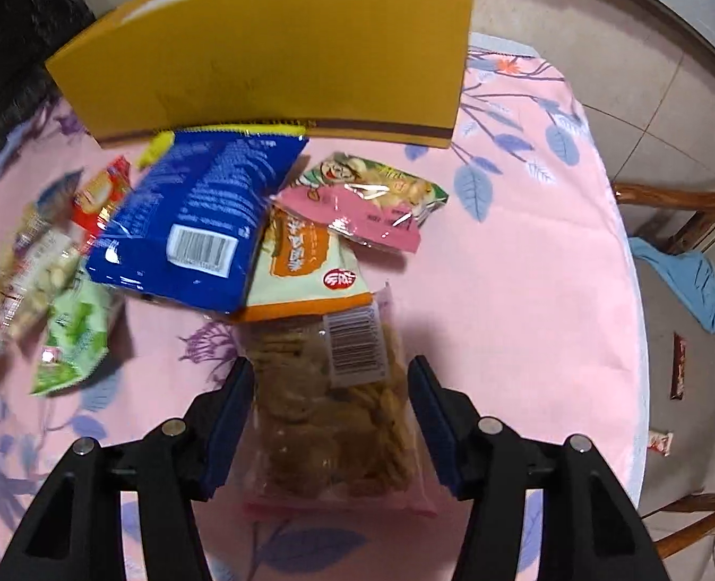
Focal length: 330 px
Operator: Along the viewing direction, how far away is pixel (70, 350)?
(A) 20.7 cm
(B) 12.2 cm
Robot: (B) 12.2 cm
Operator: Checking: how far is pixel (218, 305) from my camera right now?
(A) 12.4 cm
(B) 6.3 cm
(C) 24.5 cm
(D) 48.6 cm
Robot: (A) 12.4 cm
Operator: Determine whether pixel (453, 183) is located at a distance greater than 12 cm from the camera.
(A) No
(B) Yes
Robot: (B) Yes
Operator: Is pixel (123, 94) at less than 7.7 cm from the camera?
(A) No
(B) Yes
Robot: (A) No
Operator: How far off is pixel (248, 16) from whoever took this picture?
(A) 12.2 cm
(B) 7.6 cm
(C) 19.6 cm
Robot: (A) 12.2 cm
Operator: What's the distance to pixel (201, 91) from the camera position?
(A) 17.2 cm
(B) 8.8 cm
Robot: (A) 17.2 cm
